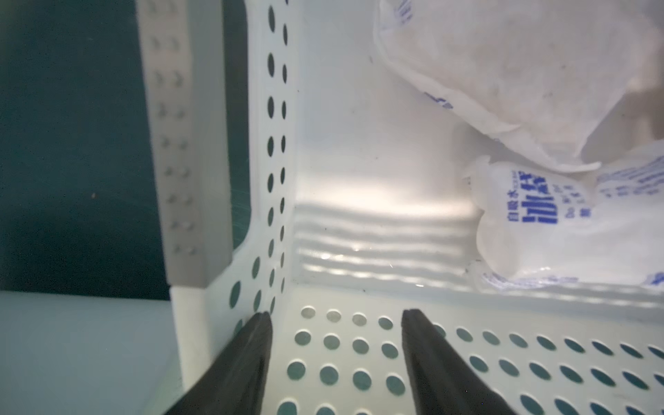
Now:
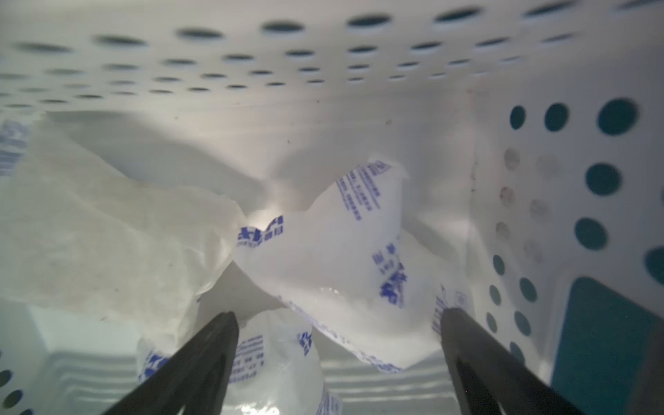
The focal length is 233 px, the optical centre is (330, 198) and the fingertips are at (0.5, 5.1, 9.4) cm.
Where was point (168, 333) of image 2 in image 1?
[568, 142]
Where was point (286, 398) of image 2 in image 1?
out of view
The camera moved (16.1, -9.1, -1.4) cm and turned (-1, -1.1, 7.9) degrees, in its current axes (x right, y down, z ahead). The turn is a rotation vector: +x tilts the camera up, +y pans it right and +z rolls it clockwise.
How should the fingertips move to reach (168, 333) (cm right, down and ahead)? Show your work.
Match in image 1: (568, 142)
Lens distortion: small
Without the rotation = (568, 142) rotated by (1, 1.1, -7.9) degrees = (568, 103)
Disparity in x = 568 - 168 = 400 px
Pixels from centre = 568 - 330 = 238 px
Depth = (focal length * move right - pixels from centre * move ahead) / disparity = (233 * 16.1 - 238 * (-1.4)) / 400 = (3751.3 - (-333.2)) / 400 = 4084.5 / 400 = 10.2 cm
Right of the camera ≈ -7.1 cm
Down from the camera ≈ 5.6 cm
Offset = (right, down, depth) - fingertips = (-7.1, 5.6, 10.2) - (0.5, 5.1, 9.4) = (-7.6, 0.5, 0.8) cm
Between the fingers? no
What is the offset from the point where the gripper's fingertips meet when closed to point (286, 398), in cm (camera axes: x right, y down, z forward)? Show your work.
Match in image 1: out of view, so can't triangulate
Depth by eye ≈ 10.4 cm
Right of the camera ≈ -2.0 cm
Down from the camera ≈ 8.3 cm
Offset = (right, down, depth) - fingertips = (-2.0, 8.3, 10.4) - (0.5, 5.1, 9.4) = (-2.5, 3.2, 1.0) cm
Between the fingers? no
